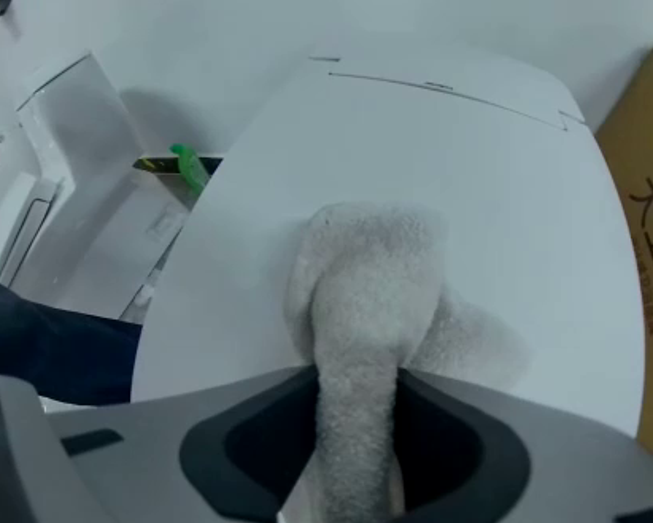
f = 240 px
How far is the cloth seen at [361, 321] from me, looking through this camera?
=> ~9.8 centimeters
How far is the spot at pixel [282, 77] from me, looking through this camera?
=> ~50.5 centimeters
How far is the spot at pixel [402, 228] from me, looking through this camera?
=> ~10.9 centimeters
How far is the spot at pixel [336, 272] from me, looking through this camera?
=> ~10.8 centimeters
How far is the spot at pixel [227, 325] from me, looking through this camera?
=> ~14.4 centimeters
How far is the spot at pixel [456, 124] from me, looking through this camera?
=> ~19.2 centimeters
